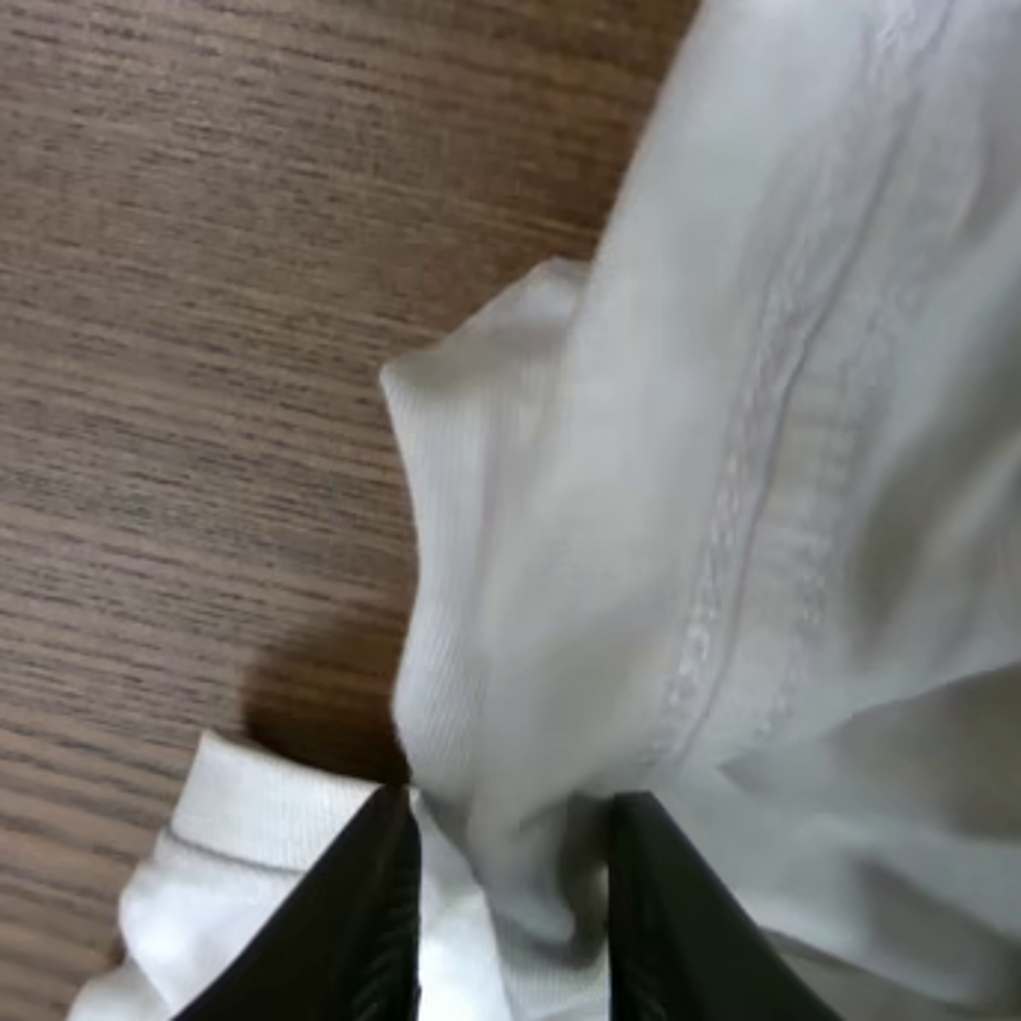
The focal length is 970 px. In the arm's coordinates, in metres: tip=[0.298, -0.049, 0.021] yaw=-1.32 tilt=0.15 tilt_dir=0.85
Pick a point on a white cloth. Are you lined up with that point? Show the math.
White cloth: at (939, 479)
Going straight down, the gripper lands at: (510, 837)
Gap right in the image ≈ 0.043 m
Gap up in the image ≈ 0.032 m
Image right, in the arm's axes = (cos(yaw), sin(yaw)) = (cos(-1.32), sin(-1.32)) = (0.248, -0.969)
Image up, in the arm's axes = (-sin(yaw), cos(yaw)) = (0.969, 0.248)
Move = gap right * image right + gap up * image up = 0.043 * (0.248, -0.969) + 0.032 * (0.969, 0.248) = (0.042, -0.034) m
New position = tip + move = (0.298, -0.049) + (0.042, -0.034) = (0.340, -0.083) m
Length of the move = sqrt(0.042^2 + (-0.034)^2) = 0.054 m
Lined up (within 0.02 m)? 0.054 >= 0.02, so no
